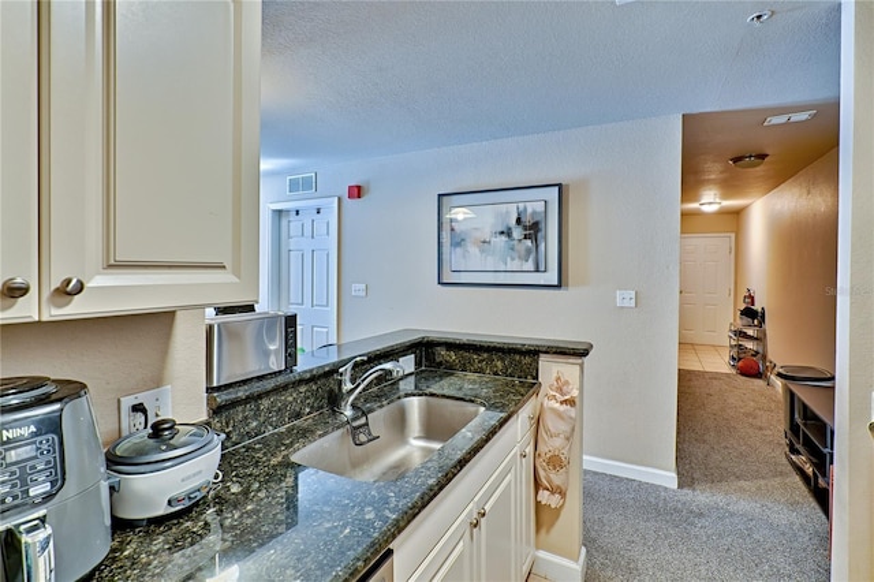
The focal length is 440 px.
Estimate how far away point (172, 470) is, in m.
0.84
